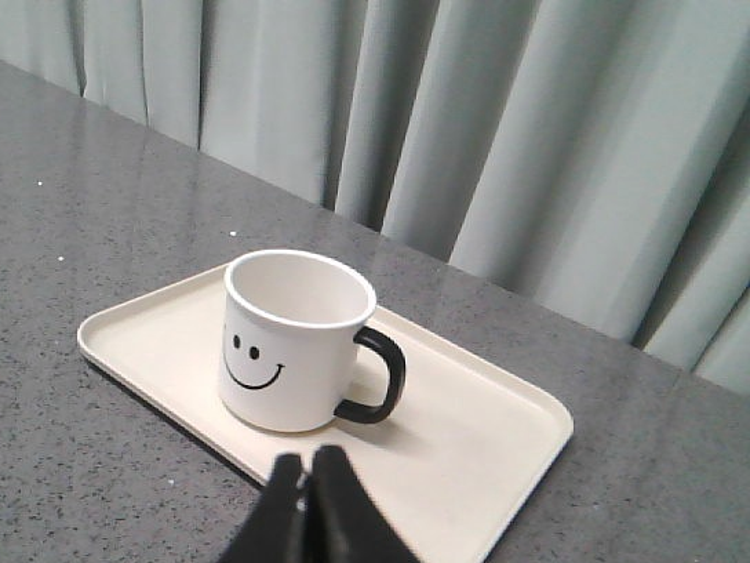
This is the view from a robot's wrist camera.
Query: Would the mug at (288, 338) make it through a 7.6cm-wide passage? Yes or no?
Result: No.
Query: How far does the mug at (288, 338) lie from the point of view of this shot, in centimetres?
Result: 38.0
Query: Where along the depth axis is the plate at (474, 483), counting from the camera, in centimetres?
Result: 42.2
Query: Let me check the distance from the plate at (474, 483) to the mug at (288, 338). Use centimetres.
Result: 15.2
